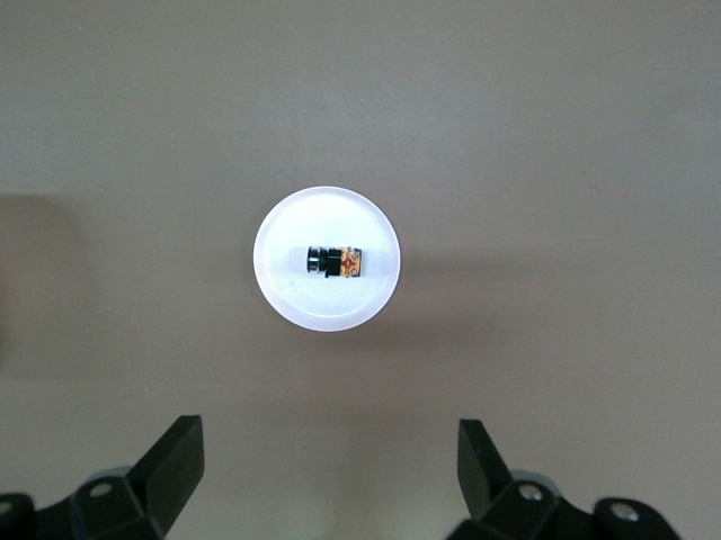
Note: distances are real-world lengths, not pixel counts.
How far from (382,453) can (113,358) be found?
40.1cm

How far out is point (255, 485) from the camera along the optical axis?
2.078 ft

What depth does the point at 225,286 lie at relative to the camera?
1.900 feet

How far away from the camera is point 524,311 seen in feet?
1.872

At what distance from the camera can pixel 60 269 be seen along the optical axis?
22.92 inches

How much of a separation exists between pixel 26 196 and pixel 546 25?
685 millimetres

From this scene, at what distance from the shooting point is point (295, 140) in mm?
540

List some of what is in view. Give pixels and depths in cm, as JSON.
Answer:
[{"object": "orange switch", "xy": [335, 262], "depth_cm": 53.6}, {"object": "white plate", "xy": [327, 321], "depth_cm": 57.3}]

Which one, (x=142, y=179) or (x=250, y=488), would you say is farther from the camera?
(x=250, y=488)

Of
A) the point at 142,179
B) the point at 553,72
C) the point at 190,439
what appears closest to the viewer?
the point at 190,439

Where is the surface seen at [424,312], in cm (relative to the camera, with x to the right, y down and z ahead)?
(8.0, 5.3, 57.6)

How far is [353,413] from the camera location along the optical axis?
606mm

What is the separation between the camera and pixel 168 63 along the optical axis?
1.732 ft

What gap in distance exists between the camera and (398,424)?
0.607m

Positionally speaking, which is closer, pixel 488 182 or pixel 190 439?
pixel 190 439

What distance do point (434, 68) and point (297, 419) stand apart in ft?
1.617

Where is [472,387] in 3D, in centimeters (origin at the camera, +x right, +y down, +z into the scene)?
(14.9, 15.8, 59.2)

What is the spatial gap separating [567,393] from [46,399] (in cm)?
73.3
